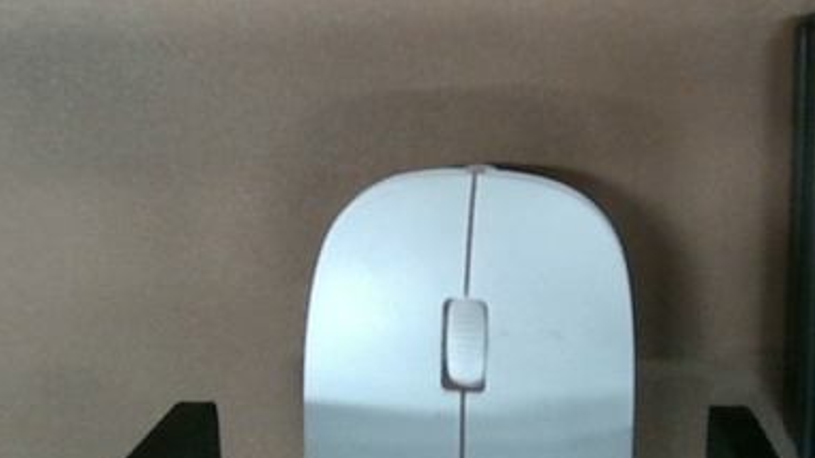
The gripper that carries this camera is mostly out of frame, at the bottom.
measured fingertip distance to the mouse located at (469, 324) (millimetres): 43
